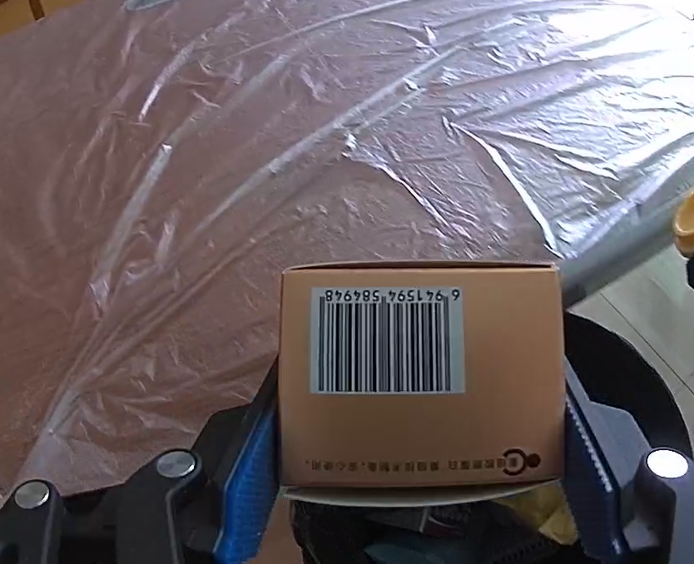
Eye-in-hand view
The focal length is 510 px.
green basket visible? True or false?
False
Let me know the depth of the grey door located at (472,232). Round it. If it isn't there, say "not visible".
not visible
At which pixel can you see the plastic sheet, and how far away, in centimetres? If it isn't there, say "not visible".
(299,101), 28 centimetres
How distant is the spot at pixel (57,224) from the box located at (419,376)? Round it. If it isn't there, say "not visible".
23 centimetres
Estimate depth: the spot at pixel (269,123). Round it.
27 centimetres
